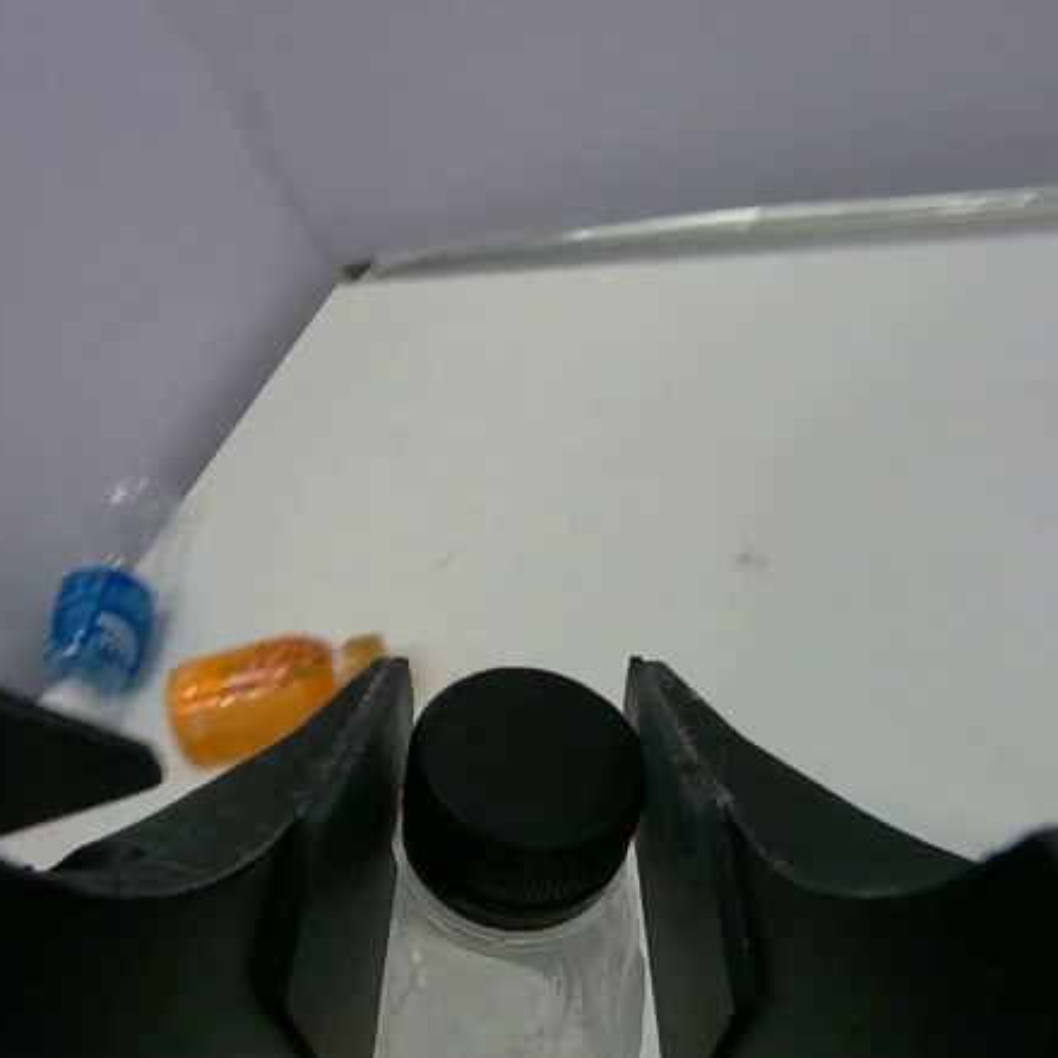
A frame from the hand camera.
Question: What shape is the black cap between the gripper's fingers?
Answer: It is a short cylinder with a round, flat top.

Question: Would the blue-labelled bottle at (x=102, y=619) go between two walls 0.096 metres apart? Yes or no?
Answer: yes

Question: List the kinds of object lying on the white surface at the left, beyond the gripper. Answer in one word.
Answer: Bottles

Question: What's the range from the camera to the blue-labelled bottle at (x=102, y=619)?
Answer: approximately 0.621 metres

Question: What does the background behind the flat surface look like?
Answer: It is a plain, greyish-purple wall or panel that meets another at a corner.

